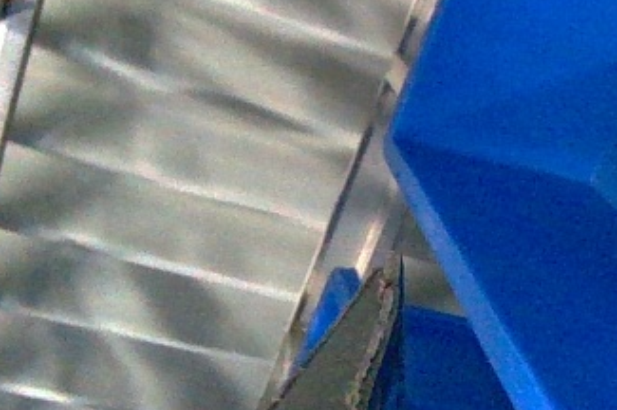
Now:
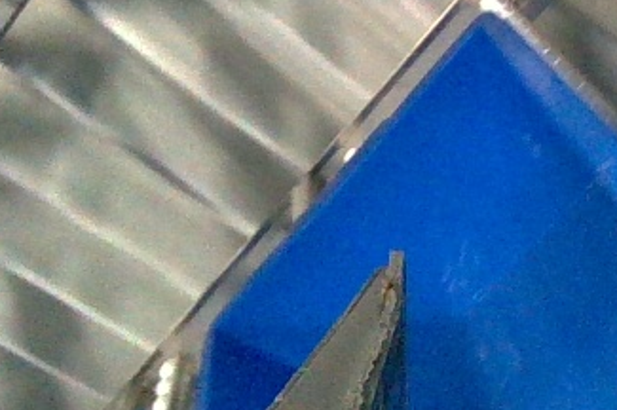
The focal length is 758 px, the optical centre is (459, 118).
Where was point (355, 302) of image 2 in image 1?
on the gripper
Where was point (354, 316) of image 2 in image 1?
on the gripper
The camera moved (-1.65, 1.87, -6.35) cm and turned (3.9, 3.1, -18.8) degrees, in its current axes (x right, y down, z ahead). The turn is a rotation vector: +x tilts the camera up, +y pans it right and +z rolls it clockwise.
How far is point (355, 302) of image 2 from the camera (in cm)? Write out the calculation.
Match in image 1: it moves with the camera, so can't triangulate
Estimated depth ≈ 8.7 cm
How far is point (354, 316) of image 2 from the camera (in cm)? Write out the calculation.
Match in image 1: it moves with the camera, so can't triangulate
Estimated depth ≈ 8.4 cm
